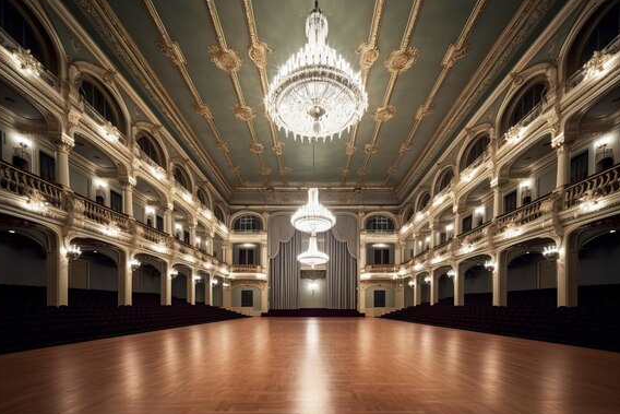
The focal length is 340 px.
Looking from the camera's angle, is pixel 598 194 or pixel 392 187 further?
pixel 392 187

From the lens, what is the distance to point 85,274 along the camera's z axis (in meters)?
13.0

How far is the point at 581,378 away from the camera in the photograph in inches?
142

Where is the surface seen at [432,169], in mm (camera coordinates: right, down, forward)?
(6111, -1851, 16902)

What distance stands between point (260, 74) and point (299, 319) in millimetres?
12308

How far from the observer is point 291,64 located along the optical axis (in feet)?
19.7

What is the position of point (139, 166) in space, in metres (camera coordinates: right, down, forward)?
(-6.00, -1.42, 11.99)

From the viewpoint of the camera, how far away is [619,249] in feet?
31.1

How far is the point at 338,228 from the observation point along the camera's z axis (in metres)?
23.7

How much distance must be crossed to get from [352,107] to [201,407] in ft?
16.9

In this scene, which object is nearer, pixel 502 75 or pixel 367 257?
pixel 502 75

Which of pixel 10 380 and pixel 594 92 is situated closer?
pixel 10 380

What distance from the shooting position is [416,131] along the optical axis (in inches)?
562

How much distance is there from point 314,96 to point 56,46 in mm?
6646

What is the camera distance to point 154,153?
555 inches

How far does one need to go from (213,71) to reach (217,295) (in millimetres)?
15995

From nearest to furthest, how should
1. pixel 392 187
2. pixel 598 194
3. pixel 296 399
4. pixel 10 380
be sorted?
pixel 296 399
pixel 10 380
pixel 598 194
pixel 392 187

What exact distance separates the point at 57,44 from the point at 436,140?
13.2 m

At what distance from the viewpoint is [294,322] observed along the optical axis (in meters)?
14.0

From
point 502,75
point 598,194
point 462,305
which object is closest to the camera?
point 598,194

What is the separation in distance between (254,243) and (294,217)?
12.2 metres

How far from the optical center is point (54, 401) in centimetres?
285

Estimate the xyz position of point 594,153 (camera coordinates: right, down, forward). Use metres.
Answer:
(7.92, -1.49, 9.42)
